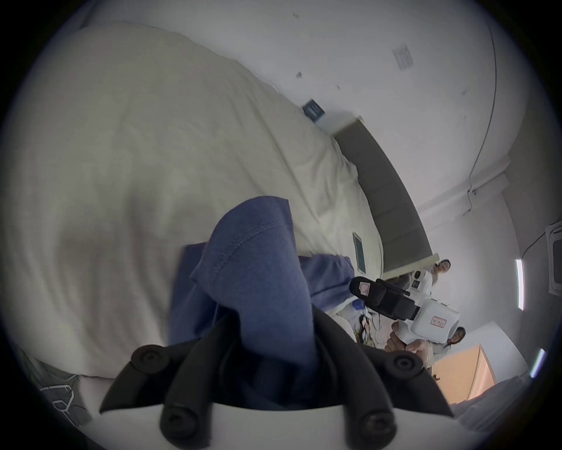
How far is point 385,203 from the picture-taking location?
0.847m

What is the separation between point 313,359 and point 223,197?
237 mm

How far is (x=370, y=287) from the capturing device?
0.739 ft

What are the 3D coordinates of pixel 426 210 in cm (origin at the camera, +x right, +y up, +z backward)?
(406.9, 43.2, -348.7)

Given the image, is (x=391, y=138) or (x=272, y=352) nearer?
(x=272, y=352)

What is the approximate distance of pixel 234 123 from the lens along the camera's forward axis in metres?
0.332

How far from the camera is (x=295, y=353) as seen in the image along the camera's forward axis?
6.5cm

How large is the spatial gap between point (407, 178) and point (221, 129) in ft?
9.125

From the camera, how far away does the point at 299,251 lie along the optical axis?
33.4 cm

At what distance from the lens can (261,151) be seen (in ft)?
1.210

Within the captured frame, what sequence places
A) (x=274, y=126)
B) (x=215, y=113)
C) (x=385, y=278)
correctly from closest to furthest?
(x=215, y=113), (x=274, y=126), (x=385, y=278)

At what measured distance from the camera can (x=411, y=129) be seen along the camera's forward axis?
1.229 meters

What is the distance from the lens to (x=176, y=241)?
170 millimetres

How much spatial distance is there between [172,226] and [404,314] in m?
0.341

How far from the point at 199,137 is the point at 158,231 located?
183 mm

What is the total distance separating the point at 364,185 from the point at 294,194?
0.765 meters

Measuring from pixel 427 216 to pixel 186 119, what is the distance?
217.68 inches

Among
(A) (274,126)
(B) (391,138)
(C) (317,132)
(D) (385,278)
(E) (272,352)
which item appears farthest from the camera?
(B) (391,138)

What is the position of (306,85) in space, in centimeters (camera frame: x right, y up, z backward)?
(17.2, 95.9, -86.3)

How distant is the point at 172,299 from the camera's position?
14.2 centimetres

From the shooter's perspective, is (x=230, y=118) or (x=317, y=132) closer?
(x=230, y=118)

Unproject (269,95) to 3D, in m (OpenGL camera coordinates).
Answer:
(-0.057, 0.618, -0.628)

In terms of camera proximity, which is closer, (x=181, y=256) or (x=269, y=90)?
(x=181, y=256)
